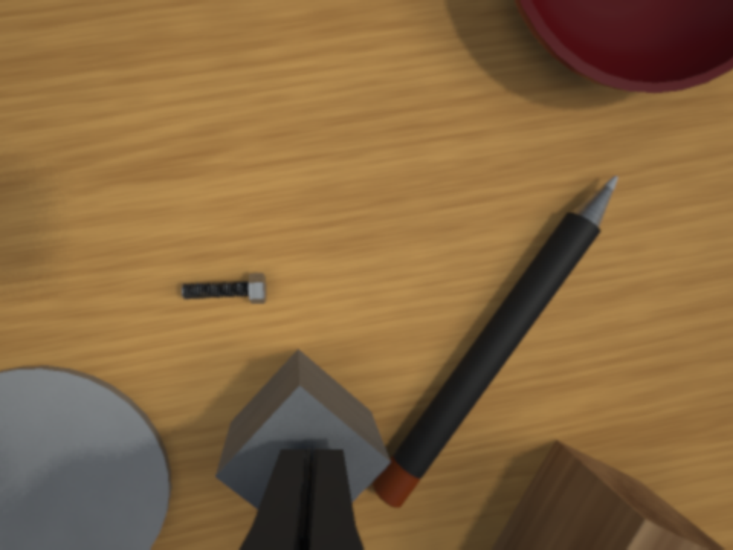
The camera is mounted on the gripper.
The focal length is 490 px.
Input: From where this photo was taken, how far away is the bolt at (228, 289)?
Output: 164 millimetres
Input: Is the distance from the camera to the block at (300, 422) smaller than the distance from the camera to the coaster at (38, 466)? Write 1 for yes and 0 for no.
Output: 1
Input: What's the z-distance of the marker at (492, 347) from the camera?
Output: 174 millimetres
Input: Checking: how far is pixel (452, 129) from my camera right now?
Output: 174 millimetres
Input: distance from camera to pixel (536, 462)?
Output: 198 millimetres
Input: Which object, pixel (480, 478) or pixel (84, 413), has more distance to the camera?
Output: pixel (480, 478)
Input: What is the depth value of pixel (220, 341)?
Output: 172 millimetres
